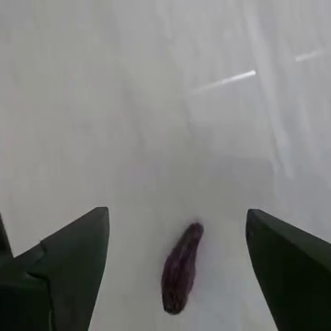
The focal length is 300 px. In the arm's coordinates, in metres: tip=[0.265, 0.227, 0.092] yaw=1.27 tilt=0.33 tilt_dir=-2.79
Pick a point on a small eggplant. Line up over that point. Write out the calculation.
Small eggplant: pixel (180, 267)
Going straight down, the gripper lands at: (195, 181)
Error right in the image ≈ -0.008 m
Error up in the image ≈ -0.053 m
Image right, in the arm's axes = (cos(yaw), sin(yaw)) = (cos(1.27), sin(1.27)) = (0.296, 0.955)
Image up, in the arm's axes = (-sin(yaw), cos(yaw)) = (-0.955, 0.296)
Move = error right × image right + error up × image up = -0.008 × (0.296, 0.955) + (-0.053) × (-0.955, 0.296) = (0.048, -0.023) m
Target = tip + move = (0.265, 0.227) + (0.048, -0.023) = (0.313, 0.204) m
Length of the move = √(0.048² + (-0.023)²) = 0.053 m
Already lined up (within 0.02 m)? 0.053 ≥ 0.02, so no
